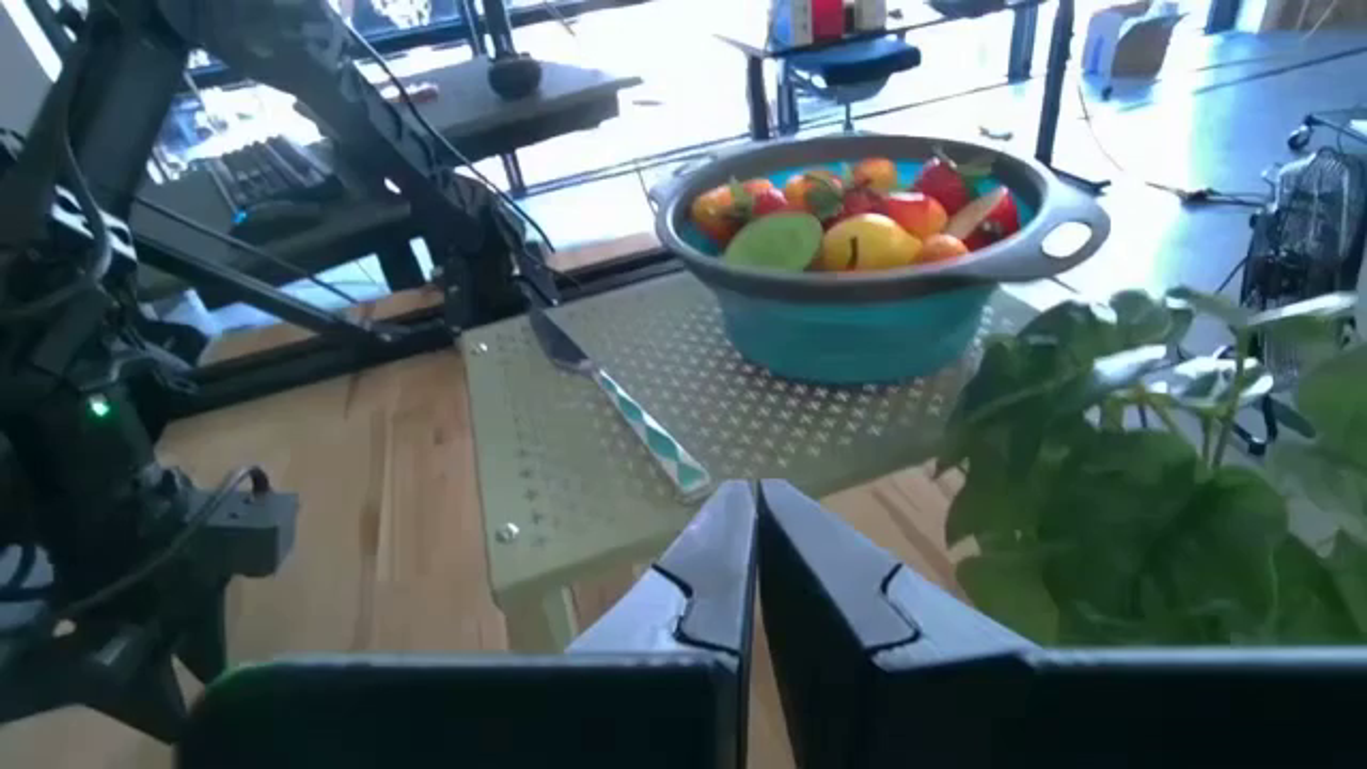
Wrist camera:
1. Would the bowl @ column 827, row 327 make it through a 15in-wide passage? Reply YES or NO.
YES
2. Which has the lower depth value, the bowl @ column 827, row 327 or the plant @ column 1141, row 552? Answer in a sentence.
In the depth comparison of the bowl @ column 827, row 327 and the plant @ column 1141, row 552, the closer one is the plant.
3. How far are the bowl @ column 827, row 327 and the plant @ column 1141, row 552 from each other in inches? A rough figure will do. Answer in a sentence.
The real-world distance between the bowl @ column 827, row 327 and the plant @ column 1141, row 552 is approximately 6in.
